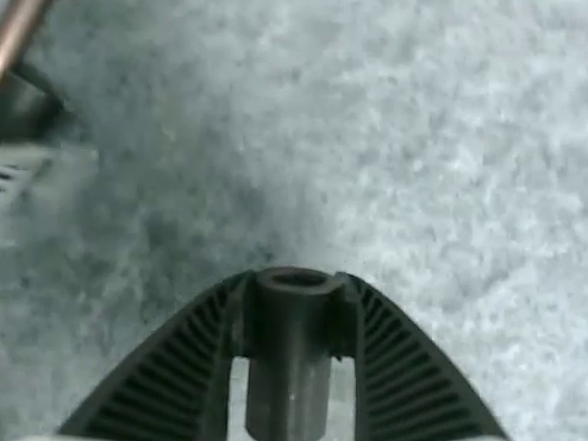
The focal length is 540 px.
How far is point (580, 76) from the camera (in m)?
0.159
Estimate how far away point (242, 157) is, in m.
0.156
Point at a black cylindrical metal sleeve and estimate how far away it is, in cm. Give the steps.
Pixel: (291, 363)
Opposite edges: (251, 354), (329, 362)
Apparent size = √((329 - 251)² + (362 - 354)²) = 78 px
Physical size ≈ 1.6 cm
Distance from the camera = focal length · physical size / apparent size = 540 · 1.6 / 78 = 11.1 cm
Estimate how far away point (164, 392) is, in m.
0.085
